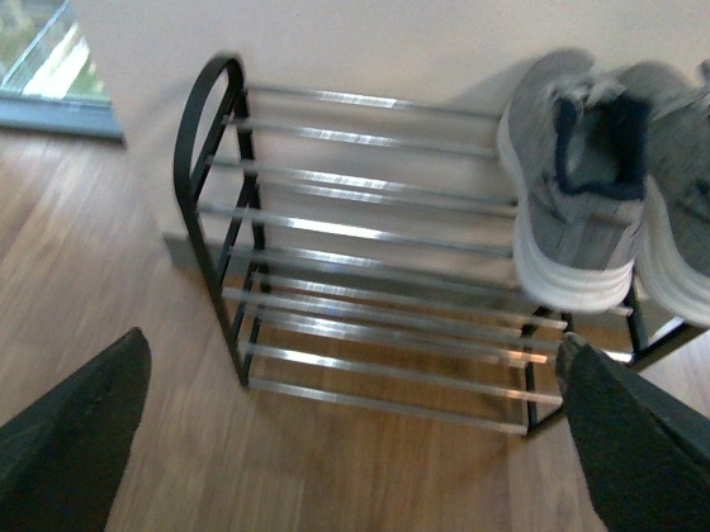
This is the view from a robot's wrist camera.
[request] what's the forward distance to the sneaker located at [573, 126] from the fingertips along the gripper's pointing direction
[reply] 264 mm
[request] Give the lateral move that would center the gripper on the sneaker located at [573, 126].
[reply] 180 mm right
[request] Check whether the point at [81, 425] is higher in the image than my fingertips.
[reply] no
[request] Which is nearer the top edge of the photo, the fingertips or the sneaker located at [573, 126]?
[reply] the sneaker located at [573, 126]
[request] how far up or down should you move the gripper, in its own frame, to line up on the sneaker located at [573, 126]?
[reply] 37 mm down
